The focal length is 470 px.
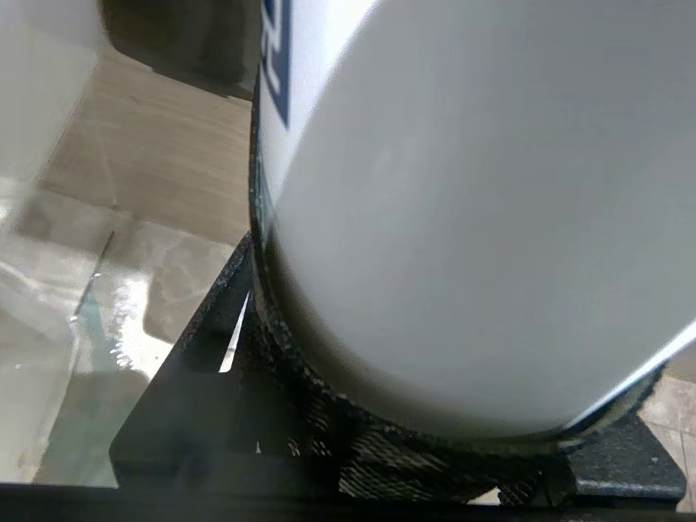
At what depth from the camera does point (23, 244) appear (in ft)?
1.646

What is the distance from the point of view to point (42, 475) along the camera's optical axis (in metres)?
0.437

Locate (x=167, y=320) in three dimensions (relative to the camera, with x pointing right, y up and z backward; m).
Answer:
(-0.208, -0.068, -0.523)

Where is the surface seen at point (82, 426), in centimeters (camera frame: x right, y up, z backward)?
(-27.5, -17.1, -46.2)

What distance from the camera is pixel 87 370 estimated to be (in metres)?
0.480

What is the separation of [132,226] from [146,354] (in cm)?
15.7

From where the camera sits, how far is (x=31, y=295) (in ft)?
1.591

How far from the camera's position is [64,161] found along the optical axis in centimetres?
47.0

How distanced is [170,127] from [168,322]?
9.33 inches

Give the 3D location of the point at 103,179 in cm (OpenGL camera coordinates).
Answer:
(-26.5, 8.8, -48.7)

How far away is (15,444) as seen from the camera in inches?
17.01

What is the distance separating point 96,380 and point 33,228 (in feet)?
0.630

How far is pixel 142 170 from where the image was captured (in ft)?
1.489

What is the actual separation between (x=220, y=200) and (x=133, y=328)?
182 millimetres

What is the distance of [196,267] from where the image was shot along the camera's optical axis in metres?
0.549

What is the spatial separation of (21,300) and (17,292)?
10 mm

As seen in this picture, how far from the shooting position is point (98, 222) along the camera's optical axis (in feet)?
1.774
